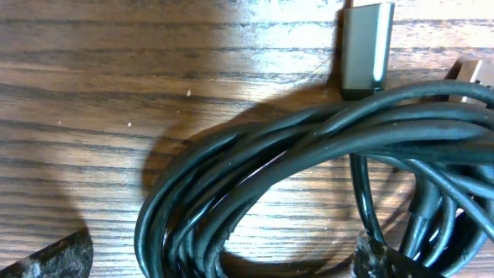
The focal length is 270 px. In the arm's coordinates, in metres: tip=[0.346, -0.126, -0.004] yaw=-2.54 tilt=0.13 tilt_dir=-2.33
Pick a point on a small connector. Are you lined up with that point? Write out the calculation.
Small connector: at (475, 72)
Spot straight below the gripper: (223, 248)
Offset right in the picture: about 0.073 m
Offset up in the picture: about 0.059 m
Picture right, in the arm's axes = (cos(yaw), sin(yaw)) = (cos(-2.54), sin(-2.54)) = (-0.824, -0.566)
Picture up, in the arm's axes = (-sin(yaw), cos(yaw)) = (0.566, -0.824)
Move = offset right * picture right + offset up * picture up = 0.073 * (-0.824, -0.566) + 0.059 * (0.566, -0.824) = (-0.027, -0.090) m
Goal = tip + move = (0.346, -0.126) + (-0.027, -0.090) = (0.319, -0.216) m
Length of the move = sqrt((-0.027)^2 + (-0.090)^2) = 0.094 m
Lined up (within 0.02 m)? 0.094 >= 0.02, so no
